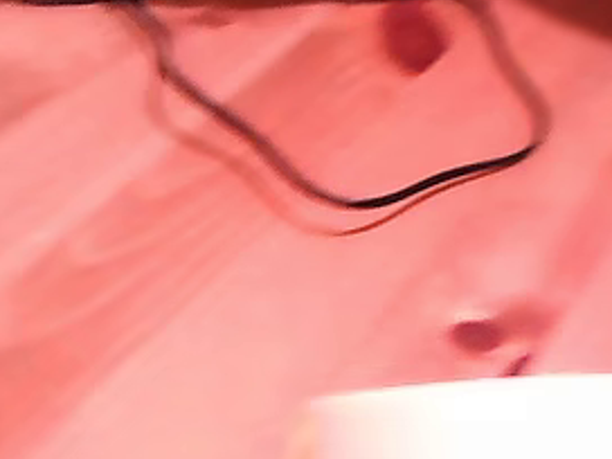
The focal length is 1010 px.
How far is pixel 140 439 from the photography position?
0.270m

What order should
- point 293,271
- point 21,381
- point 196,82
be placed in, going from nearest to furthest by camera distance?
1. point 21,381
2. point 293,271
3. point 196,82

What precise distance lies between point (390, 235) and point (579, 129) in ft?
0.279

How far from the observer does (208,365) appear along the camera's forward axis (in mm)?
286

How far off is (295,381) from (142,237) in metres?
0.069

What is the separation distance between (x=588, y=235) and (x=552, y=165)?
33 millimetres

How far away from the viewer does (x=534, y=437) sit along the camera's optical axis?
0.124 meters

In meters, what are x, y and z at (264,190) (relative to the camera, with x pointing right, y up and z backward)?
(-0.013, 0.012, -0.330)

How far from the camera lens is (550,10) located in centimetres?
39.5

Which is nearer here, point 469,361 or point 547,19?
point 469,361

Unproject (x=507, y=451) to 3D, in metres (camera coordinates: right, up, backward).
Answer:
(0.025, -0.028, -0.123)

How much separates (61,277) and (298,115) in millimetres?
97

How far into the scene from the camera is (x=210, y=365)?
11.25 inches

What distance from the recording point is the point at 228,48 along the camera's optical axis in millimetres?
377

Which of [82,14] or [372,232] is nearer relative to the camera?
[372,232]

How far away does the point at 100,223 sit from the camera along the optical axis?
321 millimetres

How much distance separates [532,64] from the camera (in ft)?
1.226

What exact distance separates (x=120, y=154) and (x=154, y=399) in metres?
0.094

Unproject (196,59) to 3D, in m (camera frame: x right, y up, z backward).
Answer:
(-0.037, 0.059, -0.373)

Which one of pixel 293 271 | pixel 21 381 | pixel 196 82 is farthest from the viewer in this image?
pixel 196 82

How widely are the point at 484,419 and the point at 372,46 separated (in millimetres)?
270

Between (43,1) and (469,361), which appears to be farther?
(43,1)

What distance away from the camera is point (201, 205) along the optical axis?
1.067 ft
